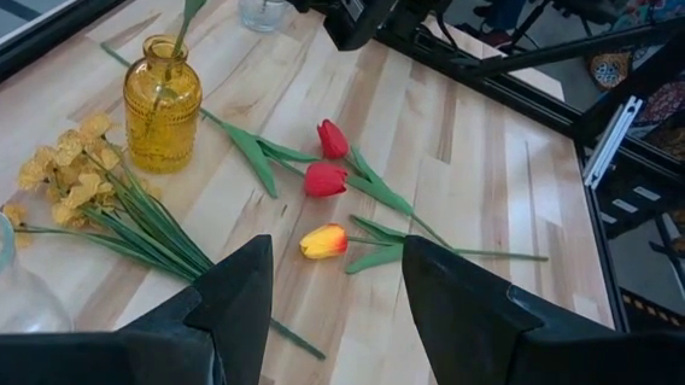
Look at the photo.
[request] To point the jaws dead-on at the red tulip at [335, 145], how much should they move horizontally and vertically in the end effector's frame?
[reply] 26 mm right, 53 mm down
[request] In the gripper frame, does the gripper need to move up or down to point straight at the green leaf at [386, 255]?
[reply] down
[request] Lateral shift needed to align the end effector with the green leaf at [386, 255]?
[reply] 76 mm right
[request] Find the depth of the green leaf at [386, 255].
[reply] 408 mm
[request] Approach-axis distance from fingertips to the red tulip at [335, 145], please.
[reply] 343 mm
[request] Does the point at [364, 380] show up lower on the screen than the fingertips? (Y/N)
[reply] Y
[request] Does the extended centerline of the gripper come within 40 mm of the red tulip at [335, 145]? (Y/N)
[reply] N
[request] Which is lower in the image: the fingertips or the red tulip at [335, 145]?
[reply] the fingertips
